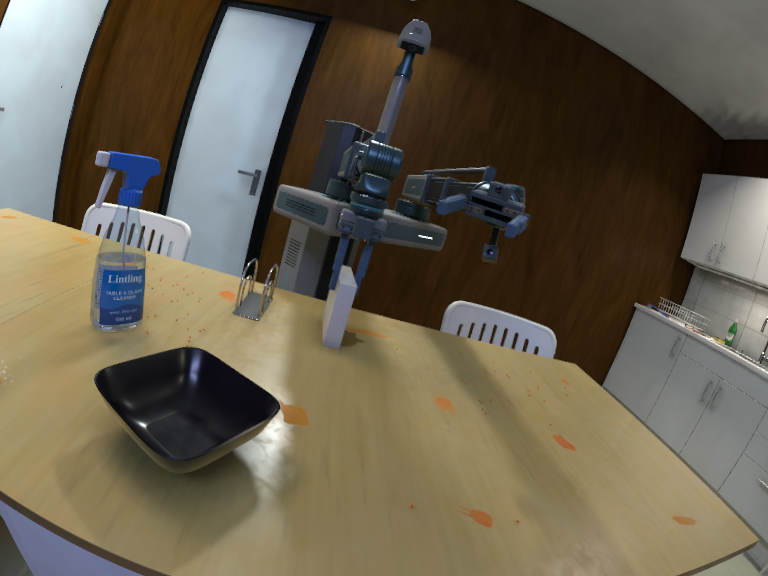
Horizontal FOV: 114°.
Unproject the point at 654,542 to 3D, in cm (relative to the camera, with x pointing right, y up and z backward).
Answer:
(36.1, -34.0, -34.4)

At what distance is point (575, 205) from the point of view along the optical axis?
8.090ft

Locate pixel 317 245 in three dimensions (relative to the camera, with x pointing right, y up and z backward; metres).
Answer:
(-0.228, 0.146, -1.300)

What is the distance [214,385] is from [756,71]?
10.176 feet

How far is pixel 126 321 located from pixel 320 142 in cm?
198.8

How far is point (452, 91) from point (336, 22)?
0.872 meters

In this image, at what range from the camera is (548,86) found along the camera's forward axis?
222.8 centimetres

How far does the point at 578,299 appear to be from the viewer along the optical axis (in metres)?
2.659

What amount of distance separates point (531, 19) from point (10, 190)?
3575 millimetres

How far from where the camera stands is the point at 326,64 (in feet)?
6.893

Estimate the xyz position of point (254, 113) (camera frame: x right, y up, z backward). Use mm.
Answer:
(-842, 1135, -2233)

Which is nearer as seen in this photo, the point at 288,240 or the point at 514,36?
the point at 288,240

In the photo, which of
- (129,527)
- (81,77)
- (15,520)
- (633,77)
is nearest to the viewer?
(129,527)

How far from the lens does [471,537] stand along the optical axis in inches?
13.10

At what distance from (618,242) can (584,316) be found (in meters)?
0.636

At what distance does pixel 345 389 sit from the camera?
56.6cm

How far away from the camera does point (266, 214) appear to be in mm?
2311

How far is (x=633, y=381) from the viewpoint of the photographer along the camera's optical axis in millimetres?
2530

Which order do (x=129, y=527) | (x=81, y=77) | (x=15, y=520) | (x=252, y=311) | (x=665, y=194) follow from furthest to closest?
(x=665, y=194)
(x=81, y=77)
(x=252, y=311)
(x=15, y=520)
(x=129, y=527)

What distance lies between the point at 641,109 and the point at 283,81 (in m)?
2.658

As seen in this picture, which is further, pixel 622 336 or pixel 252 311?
pixel 622 336

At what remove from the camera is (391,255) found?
2459 mm

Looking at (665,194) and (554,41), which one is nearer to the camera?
(554,41)
